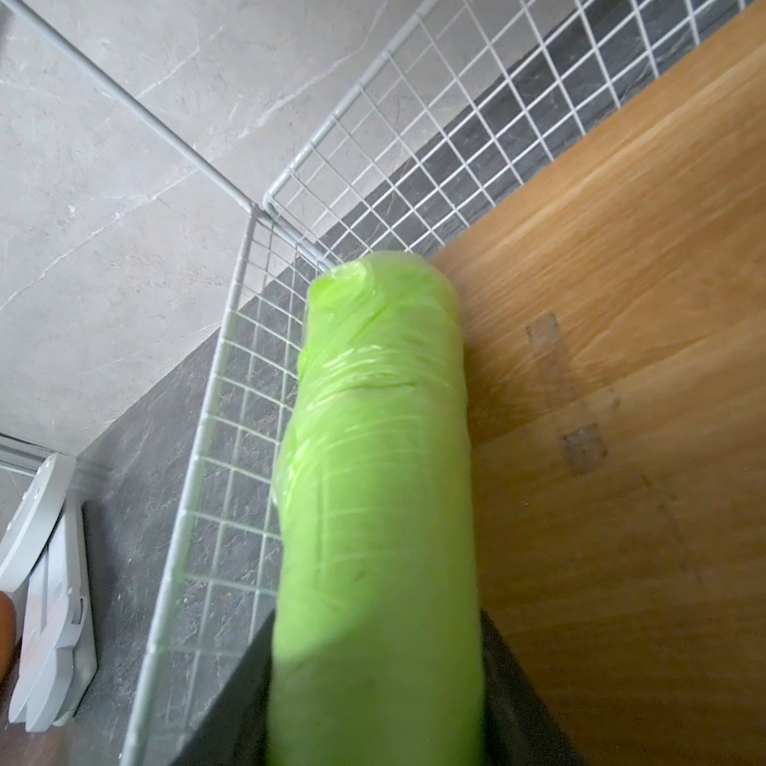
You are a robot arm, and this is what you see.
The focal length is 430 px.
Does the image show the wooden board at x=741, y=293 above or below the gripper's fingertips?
Above.

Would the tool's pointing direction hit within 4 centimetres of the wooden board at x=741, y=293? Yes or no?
No.

